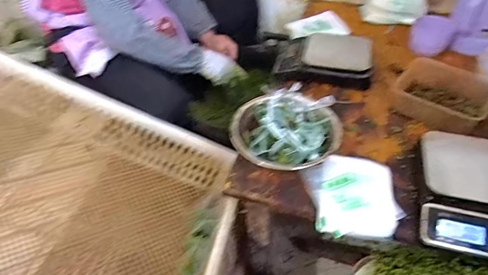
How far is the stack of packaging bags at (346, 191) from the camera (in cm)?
59.7
